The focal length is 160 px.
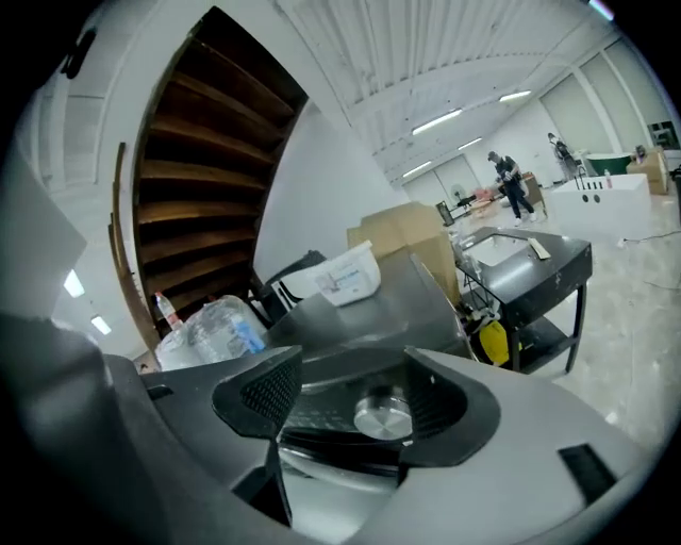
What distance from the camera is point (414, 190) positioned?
18.222 feet

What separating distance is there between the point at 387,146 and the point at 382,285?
4114 mm

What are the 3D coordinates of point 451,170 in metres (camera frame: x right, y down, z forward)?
(3.964, -3.793, 4.871)

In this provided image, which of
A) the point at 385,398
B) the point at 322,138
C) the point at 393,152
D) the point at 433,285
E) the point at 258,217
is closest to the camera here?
the point at 385,398

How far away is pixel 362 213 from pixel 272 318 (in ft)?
4.298

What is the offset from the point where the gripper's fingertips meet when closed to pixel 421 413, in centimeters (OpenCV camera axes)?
(4.8, 2.5, -4.1)

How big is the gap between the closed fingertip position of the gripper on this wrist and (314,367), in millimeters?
107

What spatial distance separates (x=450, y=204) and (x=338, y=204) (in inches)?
238.77

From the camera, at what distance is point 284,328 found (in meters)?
0.415

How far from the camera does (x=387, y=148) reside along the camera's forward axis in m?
3.158

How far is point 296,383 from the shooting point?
0.275ft

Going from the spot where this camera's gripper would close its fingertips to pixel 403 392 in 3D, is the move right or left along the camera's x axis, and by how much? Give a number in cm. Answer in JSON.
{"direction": "right", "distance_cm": 6.1}

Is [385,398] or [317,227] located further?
[317,227]

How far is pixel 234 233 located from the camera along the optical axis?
1.420 m

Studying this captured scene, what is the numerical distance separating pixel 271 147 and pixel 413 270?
1815 millimetres

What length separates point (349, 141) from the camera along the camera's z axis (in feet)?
4.692

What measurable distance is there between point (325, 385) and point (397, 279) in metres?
0.241

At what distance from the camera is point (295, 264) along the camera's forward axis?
123.3 centimetres

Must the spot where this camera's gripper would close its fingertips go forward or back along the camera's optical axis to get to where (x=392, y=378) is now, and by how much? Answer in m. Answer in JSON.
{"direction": "forward", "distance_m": 0.021}

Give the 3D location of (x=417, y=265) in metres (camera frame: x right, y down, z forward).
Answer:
(0.153, -0.012, 0.332)

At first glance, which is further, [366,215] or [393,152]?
[393,152]

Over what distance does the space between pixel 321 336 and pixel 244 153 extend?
155.3cm

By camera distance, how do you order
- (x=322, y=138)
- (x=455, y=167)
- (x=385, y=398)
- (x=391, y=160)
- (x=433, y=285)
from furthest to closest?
(x=455, y=167) → (x=391, y=160) → (x=322, y=138) → (x=433, y=285) → (x=385, y=398)

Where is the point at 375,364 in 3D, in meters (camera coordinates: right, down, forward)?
(0.027, 0.088, 0.138)

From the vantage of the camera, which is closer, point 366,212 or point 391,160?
point 366,212

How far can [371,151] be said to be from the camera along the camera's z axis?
3140mm

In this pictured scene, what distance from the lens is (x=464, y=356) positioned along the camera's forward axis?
0.360 ft
